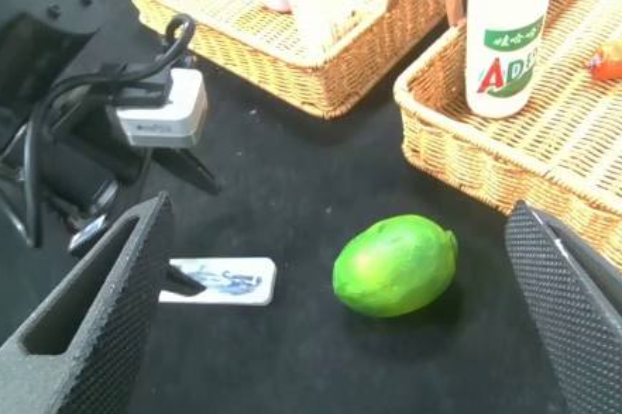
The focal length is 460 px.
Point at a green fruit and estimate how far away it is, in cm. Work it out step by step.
Position in the image: (395, 266)
Edge pixels: (334, 266), (454, 266)
Span in the image = 454 - 334 = 120 px
True span ≈ 7.7 cm
Distance from the camera = focal length · true span / span in the image = 460 · 7.7 / 120 = 29.5 cm
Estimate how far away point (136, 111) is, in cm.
24.6
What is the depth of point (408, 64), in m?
0.454
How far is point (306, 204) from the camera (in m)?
0.397
